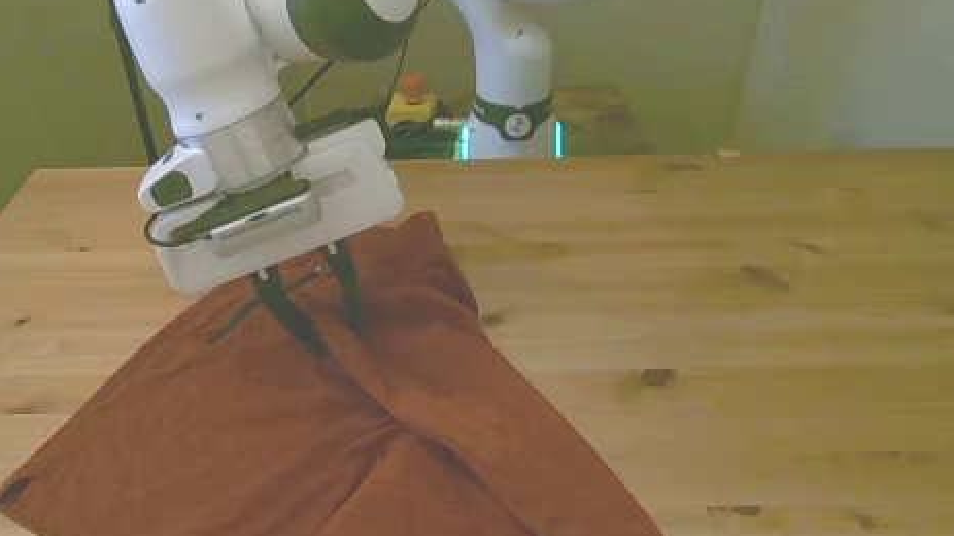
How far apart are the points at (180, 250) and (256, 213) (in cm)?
6.8
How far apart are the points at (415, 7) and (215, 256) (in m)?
0.25
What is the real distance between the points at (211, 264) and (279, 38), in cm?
18.9
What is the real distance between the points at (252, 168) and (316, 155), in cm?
5.3
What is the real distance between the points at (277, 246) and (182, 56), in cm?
17.0
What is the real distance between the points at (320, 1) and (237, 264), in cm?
22.7
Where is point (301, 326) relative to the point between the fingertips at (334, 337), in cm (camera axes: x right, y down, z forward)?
-2.7, -1.2, -2.0
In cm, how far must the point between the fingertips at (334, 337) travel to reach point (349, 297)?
4.8
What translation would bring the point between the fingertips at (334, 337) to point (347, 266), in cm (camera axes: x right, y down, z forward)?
1.3, -6.4, -3.9
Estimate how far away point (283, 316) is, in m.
0.68
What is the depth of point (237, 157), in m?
0.59
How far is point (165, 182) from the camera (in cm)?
60.0
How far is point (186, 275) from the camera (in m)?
0.65
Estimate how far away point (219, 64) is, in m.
0.56
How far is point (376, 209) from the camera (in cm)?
64.1
